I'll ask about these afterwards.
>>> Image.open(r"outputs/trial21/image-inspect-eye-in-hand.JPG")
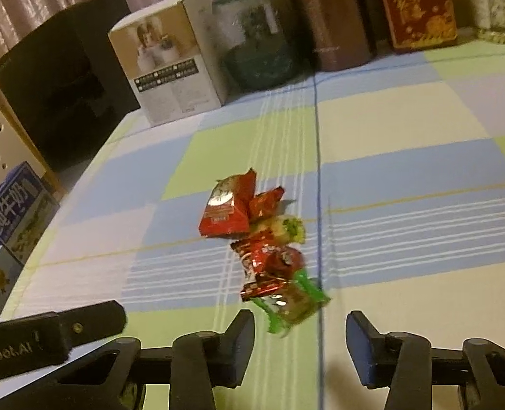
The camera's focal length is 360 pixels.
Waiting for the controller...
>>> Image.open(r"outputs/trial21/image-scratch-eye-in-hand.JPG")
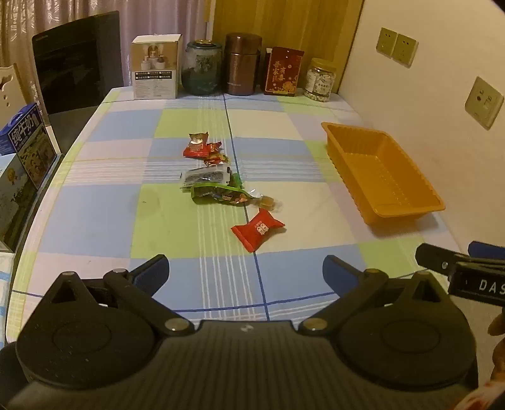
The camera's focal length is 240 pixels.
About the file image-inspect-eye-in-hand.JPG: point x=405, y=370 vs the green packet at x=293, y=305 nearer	point x=405, y=370
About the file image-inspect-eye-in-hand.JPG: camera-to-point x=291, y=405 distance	0.180 m
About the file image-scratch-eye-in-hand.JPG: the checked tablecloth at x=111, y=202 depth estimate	0.350 m
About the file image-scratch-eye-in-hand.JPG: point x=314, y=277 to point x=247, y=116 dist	0.449 m
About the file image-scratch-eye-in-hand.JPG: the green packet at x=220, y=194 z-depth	0.370 m
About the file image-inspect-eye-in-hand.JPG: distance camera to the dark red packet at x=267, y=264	0.242 m
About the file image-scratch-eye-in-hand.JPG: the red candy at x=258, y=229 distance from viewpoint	0.329 m
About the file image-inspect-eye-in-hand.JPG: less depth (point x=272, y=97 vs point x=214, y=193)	point x=214, y=193
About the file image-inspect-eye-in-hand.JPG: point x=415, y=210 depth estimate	0.254 m
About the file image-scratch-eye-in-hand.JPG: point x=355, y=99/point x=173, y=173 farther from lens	point x=355, y=99
